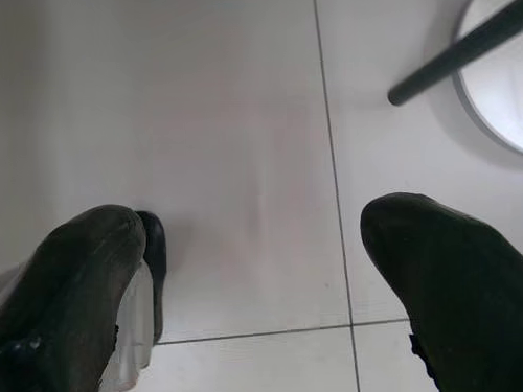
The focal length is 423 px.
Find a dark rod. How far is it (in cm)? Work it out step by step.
Position in the image: (471, 38)
Opposite edges: (468, 32), (483, 54)
Span in the image = √((483 − 468)² + (54 − 32)²) = 27 px
Actual span ≈ 2.6 cm
Distance from the camera = focal length × actual span ÷ span in the image = 423 × 2.6 ÷ 27 = 40.7 cm
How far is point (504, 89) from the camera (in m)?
0.582
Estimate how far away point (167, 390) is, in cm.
57.9
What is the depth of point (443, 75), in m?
0.500
